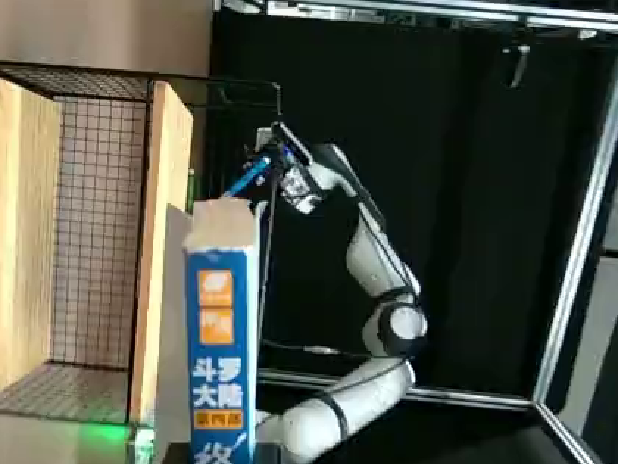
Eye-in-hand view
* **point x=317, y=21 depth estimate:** 170 cm
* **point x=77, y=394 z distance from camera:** 53 cm
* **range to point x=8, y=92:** 49 cm
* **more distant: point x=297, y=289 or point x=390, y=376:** point x=297, y=289
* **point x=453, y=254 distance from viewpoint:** 181 cm
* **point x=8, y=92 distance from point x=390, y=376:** 99 cm
